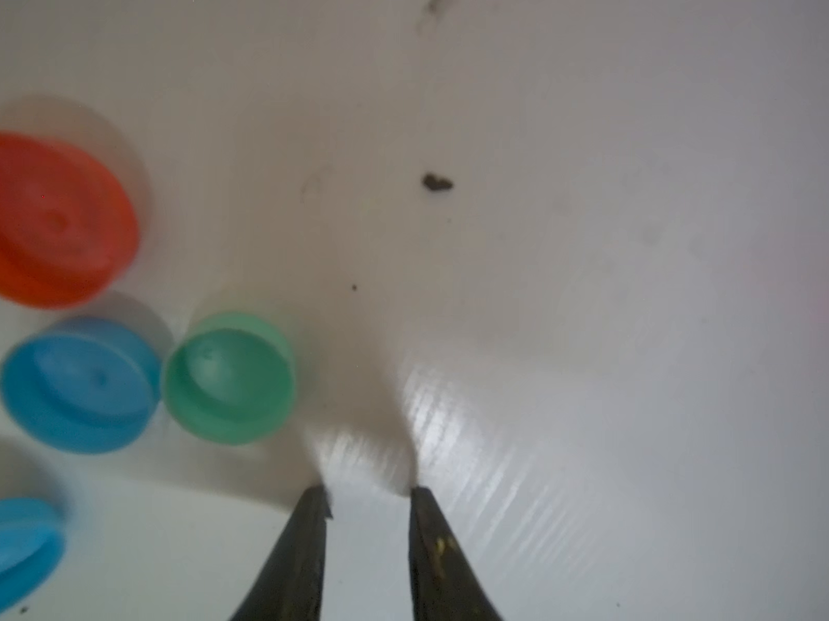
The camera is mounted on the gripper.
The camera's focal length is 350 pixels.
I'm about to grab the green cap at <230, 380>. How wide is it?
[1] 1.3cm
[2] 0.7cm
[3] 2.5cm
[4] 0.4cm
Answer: 3
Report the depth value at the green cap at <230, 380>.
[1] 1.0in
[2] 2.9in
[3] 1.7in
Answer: 2
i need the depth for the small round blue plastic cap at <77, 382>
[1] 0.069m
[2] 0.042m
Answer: 1
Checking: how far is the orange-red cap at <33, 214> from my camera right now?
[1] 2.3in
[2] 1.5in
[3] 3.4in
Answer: 1
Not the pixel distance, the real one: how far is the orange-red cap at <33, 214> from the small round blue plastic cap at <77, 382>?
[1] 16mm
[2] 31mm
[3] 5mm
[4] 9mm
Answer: 2
